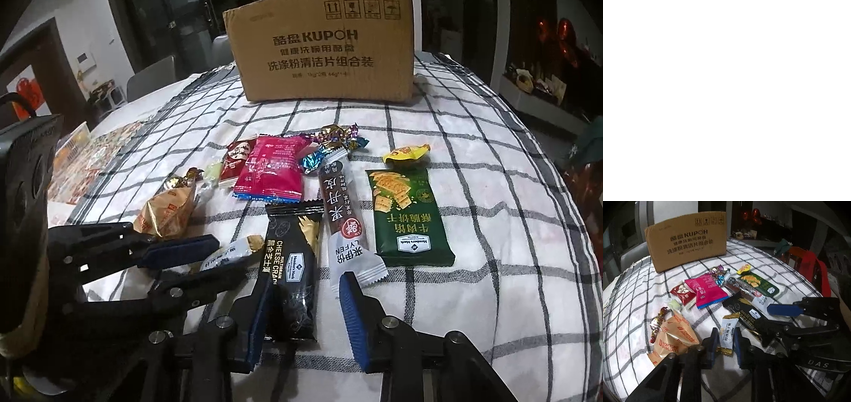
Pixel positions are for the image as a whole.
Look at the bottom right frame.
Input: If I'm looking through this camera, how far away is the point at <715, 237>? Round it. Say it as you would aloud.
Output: twenty-two centimetres
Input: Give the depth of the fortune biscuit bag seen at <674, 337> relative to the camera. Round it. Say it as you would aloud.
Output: eight centimetres
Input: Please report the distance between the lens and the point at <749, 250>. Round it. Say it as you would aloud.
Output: thirty-four centimetres
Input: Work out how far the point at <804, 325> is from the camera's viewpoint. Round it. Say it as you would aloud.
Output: fourteen centimetres
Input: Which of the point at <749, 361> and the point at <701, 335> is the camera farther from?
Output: the point at <701, 335>
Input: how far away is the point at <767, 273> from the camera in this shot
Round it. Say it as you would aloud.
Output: twenty-three centimetres
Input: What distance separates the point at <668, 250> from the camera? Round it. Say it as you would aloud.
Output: nineteen centimetres
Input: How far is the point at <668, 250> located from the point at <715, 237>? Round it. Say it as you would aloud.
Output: fourteen centimetres
